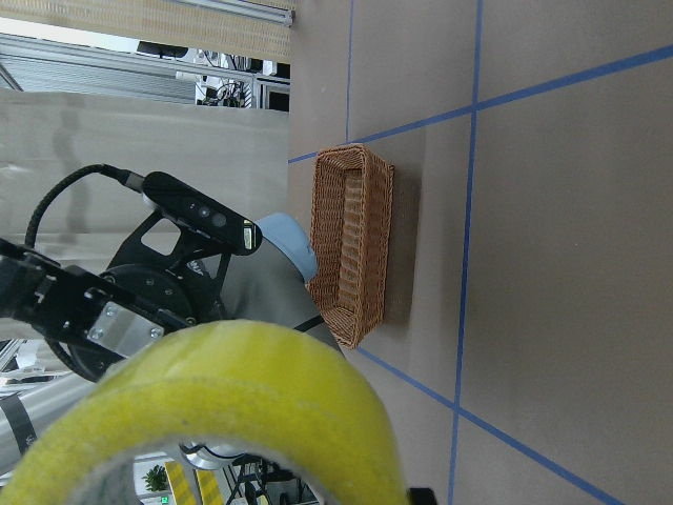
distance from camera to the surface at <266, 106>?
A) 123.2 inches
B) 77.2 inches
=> B)
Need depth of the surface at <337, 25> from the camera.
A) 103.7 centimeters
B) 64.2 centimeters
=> A)
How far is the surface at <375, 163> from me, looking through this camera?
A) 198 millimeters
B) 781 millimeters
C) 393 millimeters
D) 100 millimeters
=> B)
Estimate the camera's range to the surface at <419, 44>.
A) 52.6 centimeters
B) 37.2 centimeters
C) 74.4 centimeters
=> C)
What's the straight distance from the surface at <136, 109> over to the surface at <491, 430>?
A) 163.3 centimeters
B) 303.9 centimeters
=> A)
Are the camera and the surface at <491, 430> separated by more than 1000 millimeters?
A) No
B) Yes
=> A)
